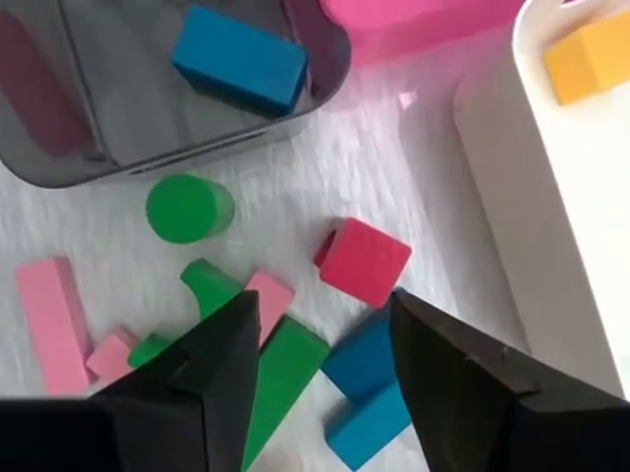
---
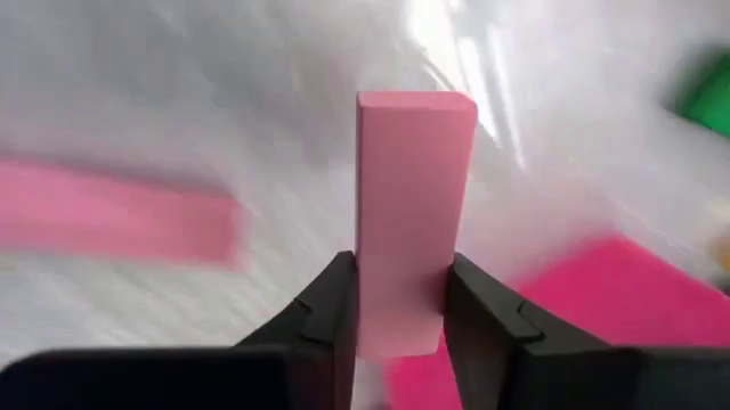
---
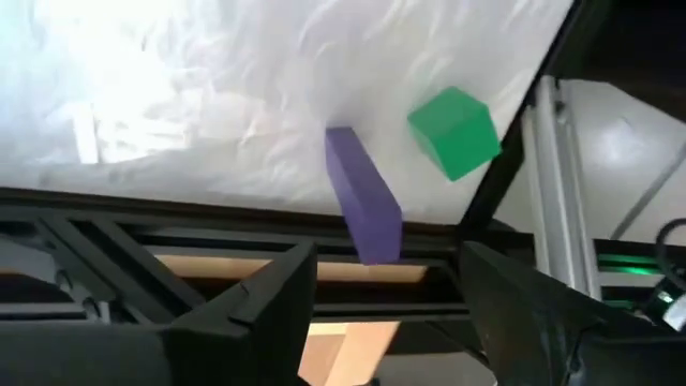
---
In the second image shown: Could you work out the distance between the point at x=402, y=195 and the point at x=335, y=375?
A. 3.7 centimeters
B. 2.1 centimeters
A

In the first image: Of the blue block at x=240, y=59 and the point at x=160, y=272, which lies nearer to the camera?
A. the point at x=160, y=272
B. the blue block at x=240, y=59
B

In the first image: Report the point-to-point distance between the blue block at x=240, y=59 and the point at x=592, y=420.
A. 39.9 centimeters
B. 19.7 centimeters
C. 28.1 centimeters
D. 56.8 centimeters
B

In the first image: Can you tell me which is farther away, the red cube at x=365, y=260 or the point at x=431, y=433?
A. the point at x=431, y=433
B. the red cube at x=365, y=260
B

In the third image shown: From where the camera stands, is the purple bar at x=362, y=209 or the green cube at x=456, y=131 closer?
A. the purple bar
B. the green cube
A

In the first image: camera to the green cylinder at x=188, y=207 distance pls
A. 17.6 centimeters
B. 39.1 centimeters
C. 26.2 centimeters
A

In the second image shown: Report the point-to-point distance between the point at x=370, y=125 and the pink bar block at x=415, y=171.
1.3 centimeters

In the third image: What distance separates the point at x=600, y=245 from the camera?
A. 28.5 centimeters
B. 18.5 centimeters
A

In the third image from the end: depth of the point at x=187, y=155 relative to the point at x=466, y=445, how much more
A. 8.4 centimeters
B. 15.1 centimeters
B

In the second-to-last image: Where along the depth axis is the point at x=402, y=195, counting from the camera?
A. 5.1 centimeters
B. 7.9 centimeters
B

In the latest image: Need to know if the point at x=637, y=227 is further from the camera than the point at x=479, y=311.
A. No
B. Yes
B

